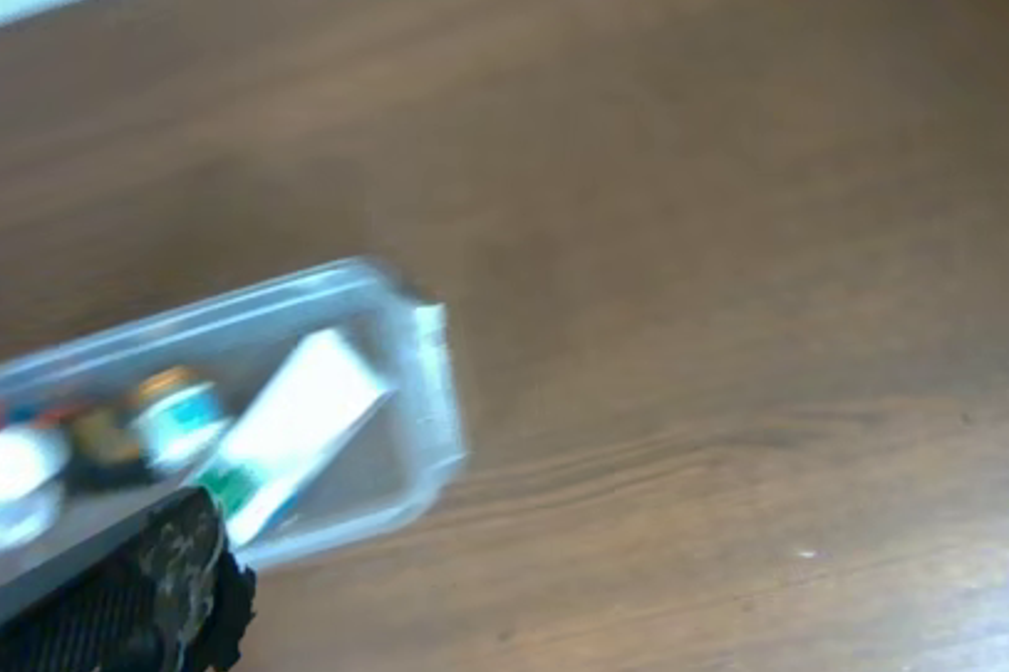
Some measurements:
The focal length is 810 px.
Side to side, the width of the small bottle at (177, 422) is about 4.8 cm.
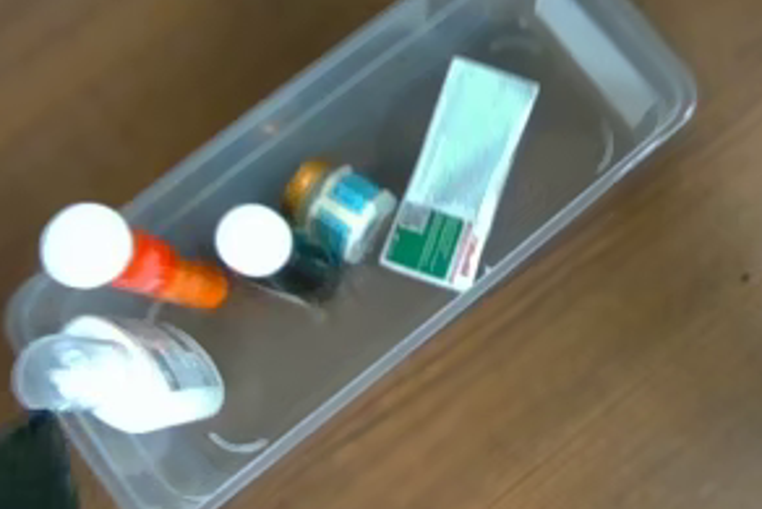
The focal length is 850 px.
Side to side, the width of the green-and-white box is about 4.8 cm.
